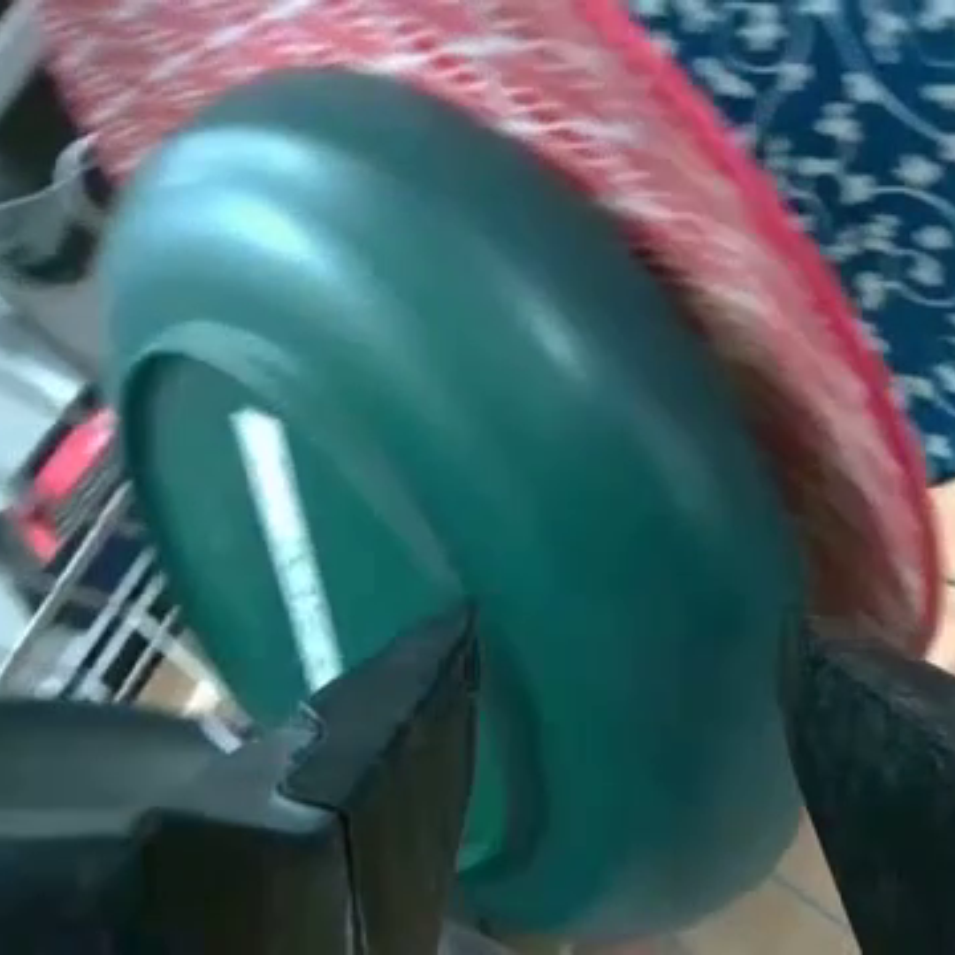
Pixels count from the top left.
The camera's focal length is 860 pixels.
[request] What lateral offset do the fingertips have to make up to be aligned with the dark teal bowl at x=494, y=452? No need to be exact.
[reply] 17 millimetres left.
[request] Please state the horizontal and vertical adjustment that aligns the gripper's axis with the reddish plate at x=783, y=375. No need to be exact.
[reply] 18 millimetres right; 33 millimetres up.
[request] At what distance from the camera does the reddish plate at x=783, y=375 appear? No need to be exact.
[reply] 103 millimetres.
